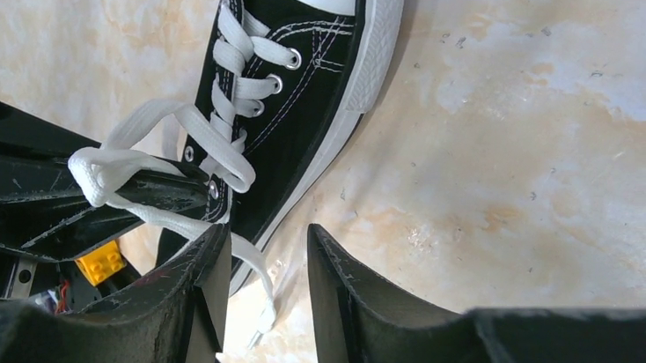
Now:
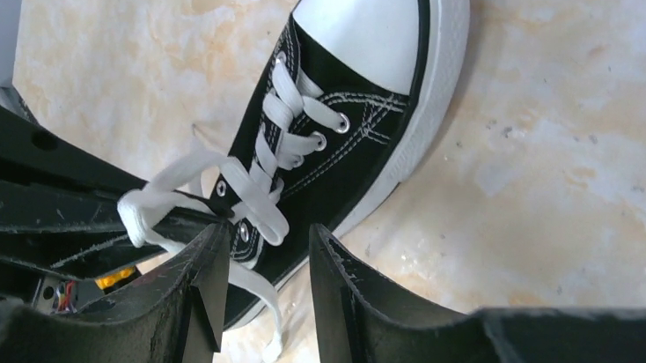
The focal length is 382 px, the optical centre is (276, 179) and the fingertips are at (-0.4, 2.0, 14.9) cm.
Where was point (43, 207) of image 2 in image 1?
out of view
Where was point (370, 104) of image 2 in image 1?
[316, 31]
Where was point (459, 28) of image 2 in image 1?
out of view
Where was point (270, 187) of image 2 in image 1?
[231, 135]
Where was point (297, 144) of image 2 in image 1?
[253, 88]
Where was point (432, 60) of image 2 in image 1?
out of view
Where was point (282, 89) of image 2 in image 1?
[229, 33]
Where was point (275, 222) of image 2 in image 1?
[238, 168]
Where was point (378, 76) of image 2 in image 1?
out of view
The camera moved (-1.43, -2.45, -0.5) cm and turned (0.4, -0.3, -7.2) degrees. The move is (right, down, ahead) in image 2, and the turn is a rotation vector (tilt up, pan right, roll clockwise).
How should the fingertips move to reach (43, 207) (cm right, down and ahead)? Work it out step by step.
Match in image 1: out of view, so can't triangulate
Depth by eye ≈ 13.4 cm
Right of the camera = (x − centre x) × depth / focal length = (43 − 276) × 13.4 / 382 = -8.2 cm
Down from the camera = (y − centre y) × depth / focal length = (207 − 179) × 13.4 / 382 = 1.0 cm
Offset = (right, down, depth) − fingertips = (-8.2, 1.0, 13.4) − (-0.4, 2.0, 14.9) = (-7.8, -1.0, -1.5) cm
Would the fingertips close on that exact spot? no
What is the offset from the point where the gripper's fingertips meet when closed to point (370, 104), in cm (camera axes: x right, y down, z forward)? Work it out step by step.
Match in image 1: (316, 31)
Lens distortion: small
Without the rotation = (316, 31) rotated by (-0.4, 0.3, 7.2) degrees = (336, 40)
Shift in y = 40 − 104 = -64 px
Pixels from centre = 40 − 179 = -139 px
Depth = (focal length × move down − pixels from centre × move ahead) / shift = (382 × (-2.45) − (-139) × (-0.5)) / (-64) = (-935.9 − 69.5) / (-64) = -1005.4 / (-64) = 15.7 cm
Right of the camera = (x − centre x) × depth / focal length = (370 − 276) × 15.7 / 382 = 3.9 cm
Down from the camera = (y − centre y) × depth / focal length = (104 − 179) × 15.7 / 382 = -3.1 cm
Offset = (right, down, depth) − fingertips = (3.9, -3.1, 15.7) − (-0.4, 2.0, 14.9) = (4.3, -5.1, 0.8) cm
Would the fingertips close on that exact spot? no
